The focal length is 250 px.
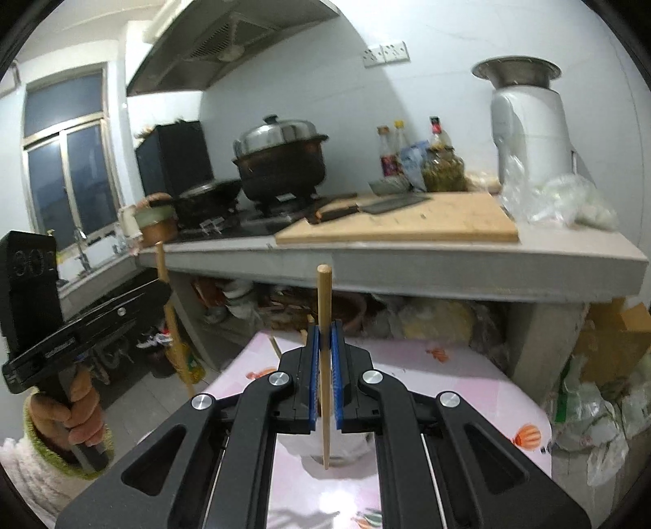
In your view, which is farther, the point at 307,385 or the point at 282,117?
the point at 282,117

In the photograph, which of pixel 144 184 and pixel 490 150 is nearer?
pixel 490 150

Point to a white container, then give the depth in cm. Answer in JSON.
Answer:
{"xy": [346, 445], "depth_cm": 27.8}

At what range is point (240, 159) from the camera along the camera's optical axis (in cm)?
64.9

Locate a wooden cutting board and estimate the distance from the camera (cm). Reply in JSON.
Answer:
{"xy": [407, 227], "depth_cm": 38.6}

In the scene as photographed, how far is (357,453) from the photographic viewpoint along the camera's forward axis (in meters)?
0.307

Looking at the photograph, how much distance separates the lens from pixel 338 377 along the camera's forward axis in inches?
3.19

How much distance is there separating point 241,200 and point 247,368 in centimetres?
90.5

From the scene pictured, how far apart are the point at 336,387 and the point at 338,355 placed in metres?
0.016

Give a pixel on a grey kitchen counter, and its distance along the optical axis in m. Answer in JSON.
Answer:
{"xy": [407, 263], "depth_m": 0.375}

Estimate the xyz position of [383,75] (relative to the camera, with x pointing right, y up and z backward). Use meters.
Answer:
(0.221, 0.695, -0.684)

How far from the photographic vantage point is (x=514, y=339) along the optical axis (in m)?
0.448

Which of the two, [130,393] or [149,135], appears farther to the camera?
[130,393]

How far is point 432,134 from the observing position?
2.280 ft

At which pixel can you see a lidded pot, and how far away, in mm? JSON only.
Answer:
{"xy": [281, 158], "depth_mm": 624}

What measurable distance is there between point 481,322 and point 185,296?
123.3 centimetres

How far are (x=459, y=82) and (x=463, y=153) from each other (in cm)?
26.2

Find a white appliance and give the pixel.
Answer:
(529,135)

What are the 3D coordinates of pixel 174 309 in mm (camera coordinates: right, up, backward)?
(-800, -220, -1176)

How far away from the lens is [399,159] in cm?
70.8

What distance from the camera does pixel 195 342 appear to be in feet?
4.112

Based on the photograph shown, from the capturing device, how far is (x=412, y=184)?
69.9cm
